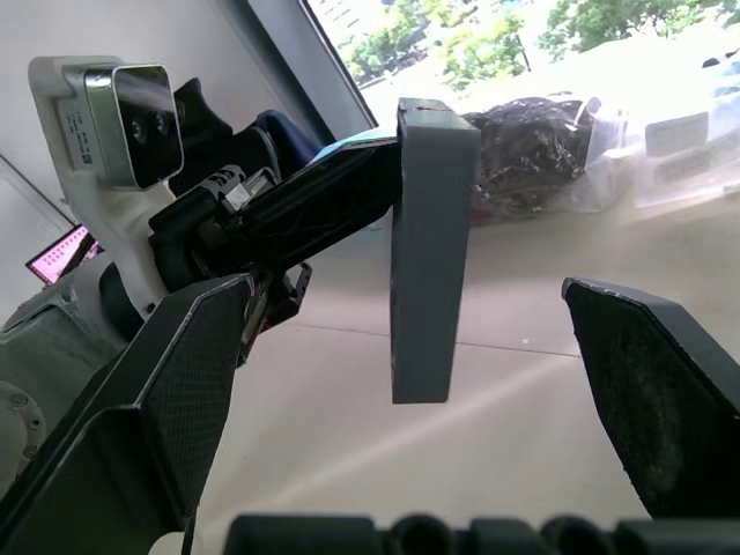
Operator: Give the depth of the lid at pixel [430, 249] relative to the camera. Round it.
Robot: 13 cm or so.
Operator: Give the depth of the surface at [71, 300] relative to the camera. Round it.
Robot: 18 cm or so.
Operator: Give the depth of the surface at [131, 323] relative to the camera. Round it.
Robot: 18 cm or so.
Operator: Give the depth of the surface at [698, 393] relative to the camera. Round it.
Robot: 6 cm or so.
